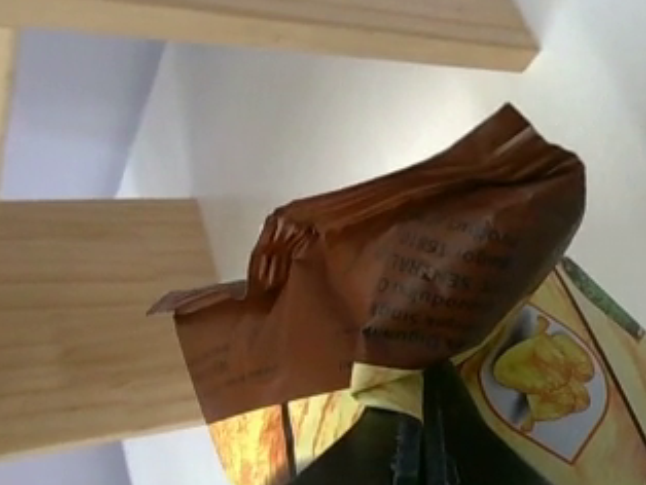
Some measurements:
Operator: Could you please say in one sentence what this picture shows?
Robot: A close-up view shows a crumpled brown wrapper with printed text in front of yellow packaging, with pale wooden pieces and a white surface around them.
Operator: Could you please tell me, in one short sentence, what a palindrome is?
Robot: A palindrome is a word or phrase that reads the same forwards and backwards.
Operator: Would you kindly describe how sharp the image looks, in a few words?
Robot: Somewhat soft and blurry.
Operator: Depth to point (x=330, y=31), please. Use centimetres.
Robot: 29.2cm.
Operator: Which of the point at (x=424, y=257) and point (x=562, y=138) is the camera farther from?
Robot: Point (x=562, y=138) is the more distant one.
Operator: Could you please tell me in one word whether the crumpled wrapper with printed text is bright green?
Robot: Brown
